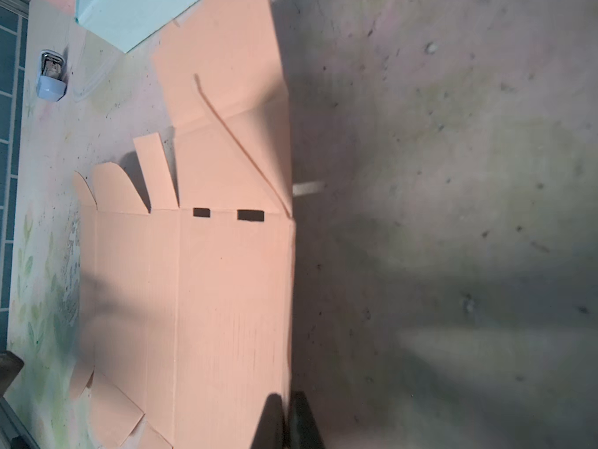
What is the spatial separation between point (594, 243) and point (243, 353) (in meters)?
0.131

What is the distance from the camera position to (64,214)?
360 millimetres

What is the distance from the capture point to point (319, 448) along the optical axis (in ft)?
0.227

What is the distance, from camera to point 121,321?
23.2cm

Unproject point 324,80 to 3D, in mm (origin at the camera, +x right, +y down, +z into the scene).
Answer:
(12, -63, 144)

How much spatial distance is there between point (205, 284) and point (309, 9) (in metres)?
0.142

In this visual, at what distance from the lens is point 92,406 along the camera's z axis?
25.0cm

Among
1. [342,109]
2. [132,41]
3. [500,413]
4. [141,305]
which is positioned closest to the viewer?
[500,413]

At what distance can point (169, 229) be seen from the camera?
18.9cm

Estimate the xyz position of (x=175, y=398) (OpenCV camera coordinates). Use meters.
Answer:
(-0.074, 0.098, 0.171)

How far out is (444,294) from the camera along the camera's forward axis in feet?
0.352

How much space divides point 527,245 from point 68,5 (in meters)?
0.489

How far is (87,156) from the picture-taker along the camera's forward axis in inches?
12.87

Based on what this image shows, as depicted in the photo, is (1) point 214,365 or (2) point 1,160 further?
(2) point 1,160

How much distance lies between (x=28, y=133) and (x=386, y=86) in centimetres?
65.9

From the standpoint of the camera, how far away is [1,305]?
21.67 inches

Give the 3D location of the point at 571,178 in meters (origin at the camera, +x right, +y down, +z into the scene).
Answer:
(0.078, -0.012, 0.092)

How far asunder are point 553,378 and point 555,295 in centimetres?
2.2

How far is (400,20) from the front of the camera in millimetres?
126

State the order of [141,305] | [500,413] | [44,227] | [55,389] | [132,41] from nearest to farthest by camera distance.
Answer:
[500,413] → [141,305] → [132,41] → [55,389] → [44,227]

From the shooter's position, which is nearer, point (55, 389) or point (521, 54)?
point (521, 54)

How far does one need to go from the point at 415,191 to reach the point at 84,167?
0.365m

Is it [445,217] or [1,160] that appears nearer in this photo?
[445,217]
